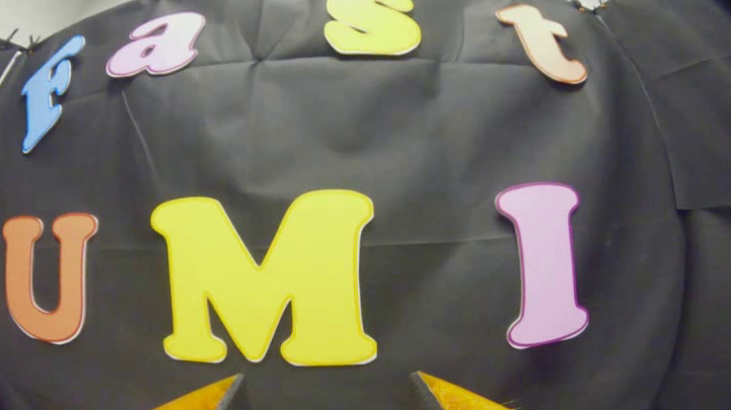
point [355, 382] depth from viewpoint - 16.8in.
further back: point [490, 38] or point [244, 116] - Point [490, 38].
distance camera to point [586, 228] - 19.2in.
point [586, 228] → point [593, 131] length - 9.0in.
